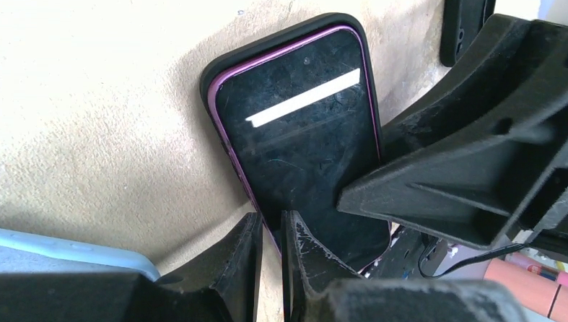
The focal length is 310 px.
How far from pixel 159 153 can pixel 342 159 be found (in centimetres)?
8.5

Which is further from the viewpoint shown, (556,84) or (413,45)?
(413,45)

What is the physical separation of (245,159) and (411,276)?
0.933ft

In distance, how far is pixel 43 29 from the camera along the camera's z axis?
9.2cm

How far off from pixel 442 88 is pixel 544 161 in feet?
0.205

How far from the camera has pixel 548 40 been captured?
13.7 centimetres

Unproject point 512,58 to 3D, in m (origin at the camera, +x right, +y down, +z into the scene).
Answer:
(0.116, -0.052, 0.154)

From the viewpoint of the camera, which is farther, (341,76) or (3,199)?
(341,76)

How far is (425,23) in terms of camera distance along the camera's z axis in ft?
0.768

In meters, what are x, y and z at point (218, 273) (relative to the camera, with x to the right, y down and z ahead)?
(-0.016, 0.027, 0.075)

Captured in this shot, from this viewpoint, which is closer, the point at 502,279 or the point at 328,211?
the point at 328,211

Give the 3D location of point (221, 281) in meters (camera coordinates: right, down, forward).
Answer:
(-0.014, 0.027, 0.069)

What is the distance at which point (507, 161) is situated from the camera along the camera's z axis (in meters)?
0.142

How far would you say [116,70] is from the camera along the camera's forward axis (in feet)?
0.352

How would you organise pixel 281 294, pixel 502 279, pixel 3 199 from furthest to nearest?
pixel 502 279
pixel 281 294
pixel 3 199

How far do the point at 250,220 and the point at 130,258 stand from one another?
4.8 cm

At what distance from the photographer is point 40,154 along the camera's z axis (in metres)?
0.099

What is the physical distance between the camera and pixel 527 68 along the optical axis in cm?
14.5

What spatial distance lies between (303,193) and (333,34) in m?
0.074

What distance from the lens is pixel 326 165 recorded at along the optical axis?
15.3 centimetres

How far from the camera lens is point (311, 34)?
0.125 metres

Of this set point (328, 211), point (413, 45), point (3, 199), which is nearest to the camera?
point (3, 199)

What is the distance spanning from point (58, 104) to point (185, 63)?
45mm
